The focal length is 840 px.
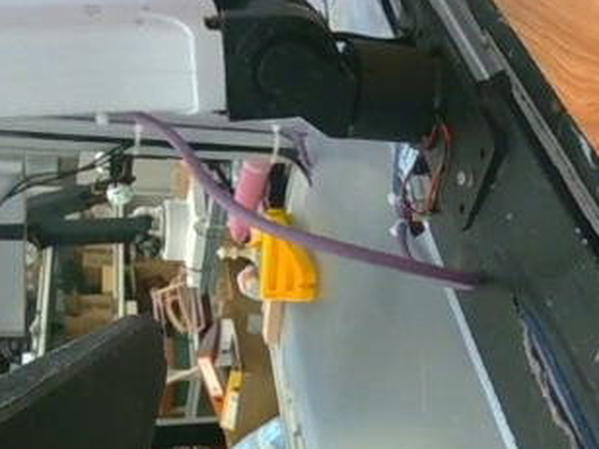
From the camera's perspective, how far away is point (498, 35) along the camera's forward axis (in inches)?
18.78

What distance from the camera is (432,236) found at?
0.554 metres

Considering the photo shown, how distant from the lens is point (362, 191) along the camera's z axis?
72.4 cm

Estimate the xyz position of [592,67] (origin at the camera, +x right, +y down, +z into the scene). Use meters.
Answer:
(0.136, -0.074, 0.373)

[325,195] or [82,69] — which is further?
[325,195]

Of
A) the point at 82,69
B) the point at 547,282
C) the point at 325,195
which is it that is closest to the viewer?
the point at 547,282

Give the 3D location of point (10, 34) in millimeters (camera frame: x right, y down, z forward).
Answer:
(-142, -96, 451)

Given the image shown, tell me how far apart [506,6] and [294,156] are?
47.6 cm

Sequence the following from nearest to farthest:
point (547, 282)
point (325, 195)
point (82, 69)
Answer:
point (547, 282), point (82, 69), point (325, 195)

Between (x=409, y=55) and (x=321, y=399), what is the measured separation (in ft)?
1.338

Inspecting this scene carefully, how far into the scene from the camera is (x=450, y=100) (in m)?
0.516

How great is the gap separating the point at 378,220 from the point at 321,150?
0.658ft

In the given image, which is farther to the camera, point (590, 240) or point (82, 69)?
point (82, 69)

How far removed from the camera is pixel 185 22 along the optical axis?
46.8 cm

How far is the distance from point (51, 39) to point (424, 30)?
0.240 meters

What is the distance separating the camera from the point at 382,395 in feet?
2.112

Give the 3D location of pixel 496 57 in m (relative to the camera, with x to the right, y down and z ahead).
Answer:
(0.115, -0.097, 0.475)

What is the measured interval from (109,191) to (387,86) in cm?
105.8

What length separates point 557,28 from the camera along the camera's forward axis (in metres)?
0.407

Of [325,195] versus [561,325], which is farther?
[325,195]

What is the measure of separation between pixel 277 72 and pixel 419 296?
0.191 m

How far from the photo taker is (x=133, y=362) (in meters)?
0.139

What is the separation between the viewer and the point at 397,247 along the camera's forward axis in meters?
0.624
